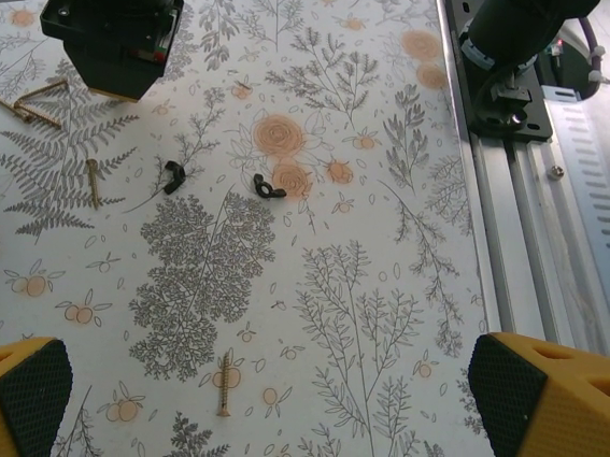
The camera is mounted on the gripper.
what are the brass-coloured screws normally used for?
They're normally used to fasten parts together, often into wood.
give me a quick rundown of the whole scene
A pale surface printed with leafy plants and orange flowers has a few brass-coloured screws and two small black winged pieces lying on it. Black equipment sticks in at the top, and a long silver metal rail runs down the right side. Yellow and black gripper fingers show at the lower corners.
Should you shift left or right to be lined up with the lone screw near (x=93, y=180)?
left
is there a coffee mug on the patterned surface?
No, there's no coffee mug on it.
the single brass screw near (x=225, y=384) less than 10 centimetres from the end effector fingertips
Yes or no?
no
